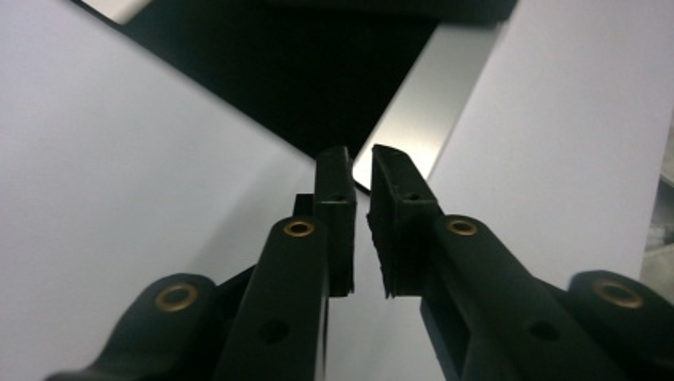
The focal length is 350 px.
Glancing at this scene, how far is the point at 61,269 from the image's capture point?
101mm

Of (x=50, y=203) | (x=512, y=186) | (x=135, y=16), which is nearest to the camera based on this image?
(x=50, y=203)

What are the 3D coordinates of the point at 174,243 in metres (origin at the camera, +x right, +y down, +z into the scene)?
(-0.053, 0.017, 0.111)

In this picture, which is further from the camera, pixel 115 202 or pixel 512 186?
pixel 512 186

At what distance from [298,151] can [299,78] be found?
0.031 metres

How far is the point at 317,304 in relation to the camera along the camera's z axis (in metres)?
0.054

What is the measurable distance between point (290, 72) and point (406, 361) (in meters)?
0.116

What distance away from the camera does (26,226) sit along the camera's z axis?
10.1 centimetres

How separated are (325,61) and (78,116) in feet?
0.296

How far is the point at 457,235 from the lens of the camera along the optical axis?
71 millimetres

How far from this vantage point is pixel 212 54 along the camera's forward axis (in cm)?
13.0

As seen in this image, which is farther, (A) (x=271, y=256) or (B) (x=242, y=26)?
(B) (x=242, y=26)

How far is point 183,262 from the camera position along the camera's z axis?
11.0 centimetres

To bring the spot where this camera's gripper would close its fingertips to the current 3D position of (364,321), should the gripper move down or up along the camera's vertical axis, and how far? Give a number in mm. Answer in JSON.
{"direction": "down", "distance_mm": 50}

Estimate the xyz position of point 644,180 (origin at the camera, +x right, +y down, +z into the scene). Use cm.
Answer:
(16.2, -0.6, 18.0)

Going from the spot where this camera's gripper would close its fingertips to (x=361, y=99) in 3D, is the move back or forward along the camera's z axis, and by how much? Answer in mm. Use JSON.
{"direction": "forward", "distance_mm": 35}

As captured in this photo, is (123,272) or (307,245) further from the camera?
(123,272)

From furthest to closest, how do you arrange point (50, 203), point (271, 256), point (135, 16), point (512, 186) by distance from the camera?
1. point (512, 186)
2. point (135, 16)
3. point (50, 203)
4. point (271, 256)

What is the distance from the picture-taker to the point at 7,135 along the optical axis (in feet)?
0.349

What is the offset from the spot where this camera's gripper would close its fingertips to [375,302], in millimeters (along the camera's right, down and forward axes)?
(9, 45, 16)

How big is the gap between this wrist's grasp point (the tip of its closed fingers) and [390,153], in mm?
15

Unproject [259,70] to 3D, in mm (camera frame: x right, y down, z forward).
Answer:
(-30, -47, 133)

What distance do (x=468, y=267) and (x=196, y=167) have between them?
0.311 ft

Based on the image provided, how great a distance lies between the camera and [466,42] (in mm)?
170

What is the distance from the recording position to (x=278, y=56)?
137 millimetres

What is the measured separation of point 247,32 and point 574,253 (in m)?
0.170

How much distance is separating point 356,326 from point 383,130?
3.02 inches
